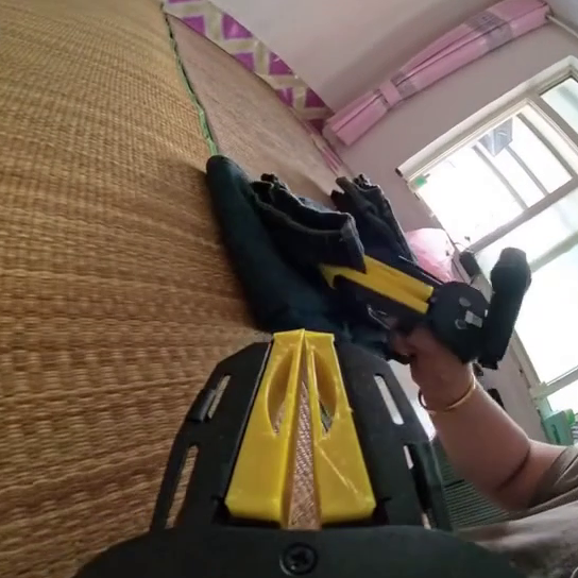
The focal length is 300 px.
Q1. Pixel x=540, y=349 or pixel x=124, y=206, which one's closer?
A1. pixel x=124, y=206

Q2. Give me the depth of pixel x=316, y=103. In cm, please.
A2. 208 centimetres

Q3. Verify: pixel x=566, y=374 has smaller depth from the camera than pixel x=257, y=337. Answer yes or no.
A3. no

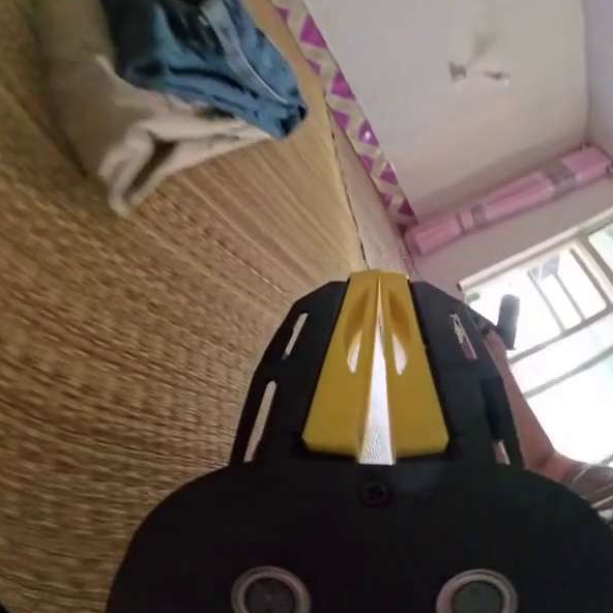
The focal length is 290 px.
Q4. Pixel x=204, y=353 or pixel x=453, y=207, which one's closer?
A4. pixel x=204, y=353

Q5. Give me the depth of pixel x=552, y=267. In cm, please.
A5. 182 centimetres

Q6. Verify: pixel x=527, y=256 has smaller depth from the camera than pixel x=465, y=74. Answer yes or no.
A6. no

